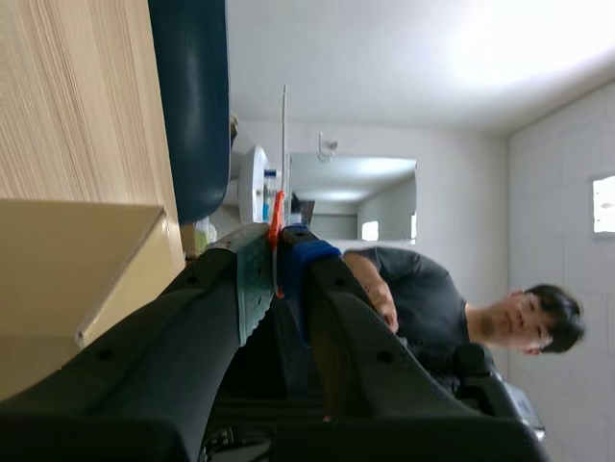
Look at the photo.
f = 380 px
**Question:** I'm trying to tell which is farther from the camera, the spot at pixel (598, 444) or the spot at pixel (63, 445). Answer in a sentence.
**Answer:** My answer is the spot at pixel (598, 444).

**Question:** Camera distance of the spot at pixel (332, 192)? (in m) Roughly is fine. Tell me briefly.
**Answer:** Approximately 3.1 meters.

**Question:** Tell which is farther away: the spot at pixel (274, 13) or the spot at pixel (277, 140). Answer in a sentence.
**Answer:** The spot at pixel (277, 140), it's more distant.

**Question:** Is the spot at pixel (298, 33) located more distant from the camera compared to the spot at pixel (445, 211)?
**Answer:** No.

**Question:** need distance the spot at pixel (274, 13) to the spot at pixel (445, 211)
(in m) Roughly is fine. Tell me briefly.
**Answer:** Looks like 1.8 meters.

